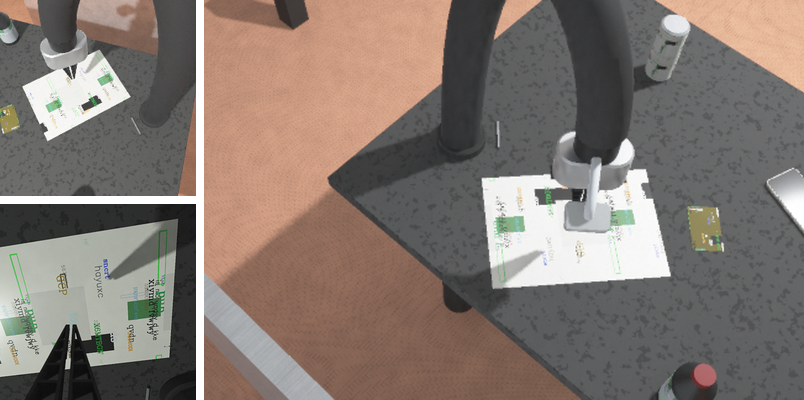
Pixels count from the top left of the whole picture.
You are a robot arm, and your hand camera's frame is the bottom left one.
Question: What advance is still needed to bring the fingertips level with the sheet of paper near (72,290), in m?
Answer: 0.066 m

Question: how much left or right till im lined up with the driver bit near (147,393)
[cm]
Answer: right: 13.2 cm

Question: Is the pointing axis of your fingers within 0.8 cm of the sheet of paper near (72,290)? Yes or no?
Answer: no

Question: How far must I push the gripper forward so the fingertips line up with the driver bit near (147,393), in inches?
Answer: 2.3 in

